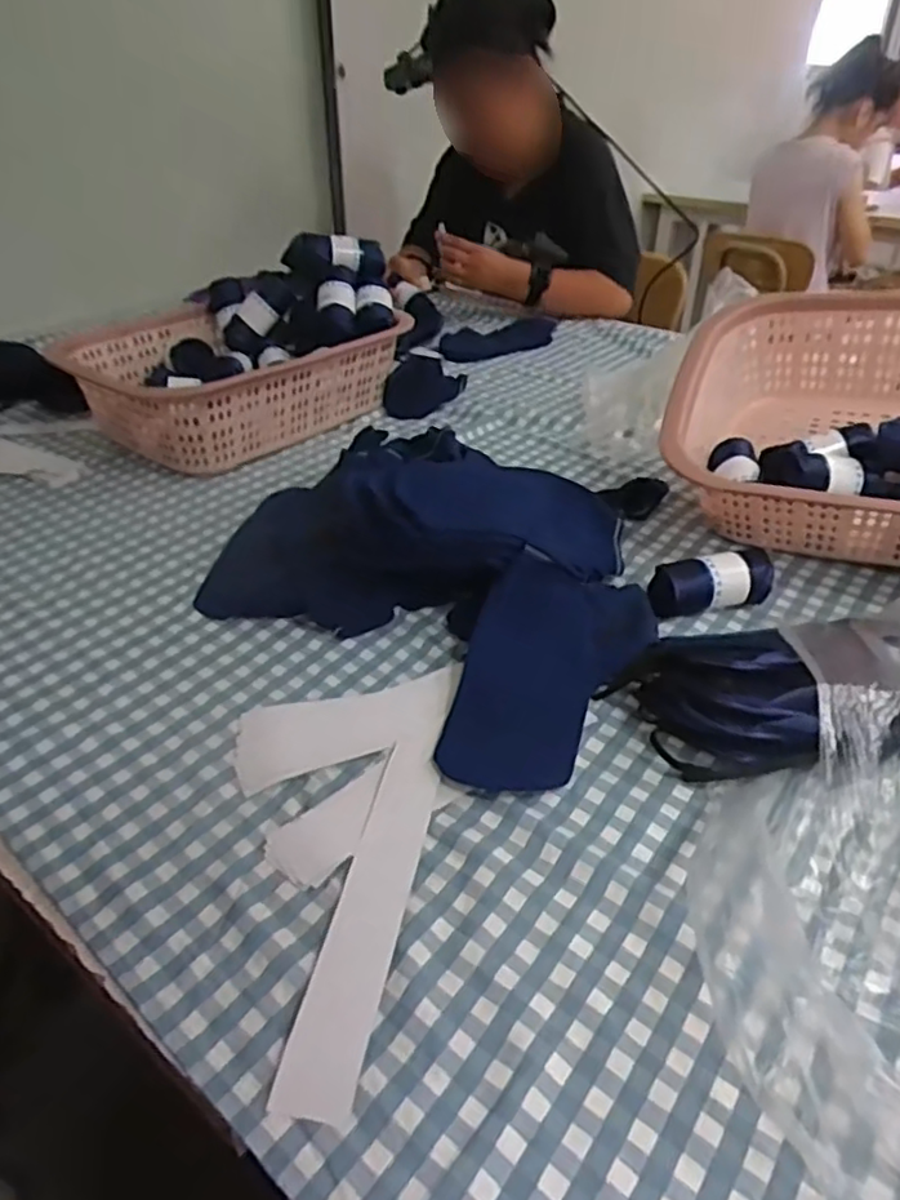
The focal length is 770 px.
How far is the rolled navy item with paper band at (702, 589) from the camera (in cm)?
60.5
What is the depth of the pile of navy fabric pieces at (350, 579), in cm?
59.9
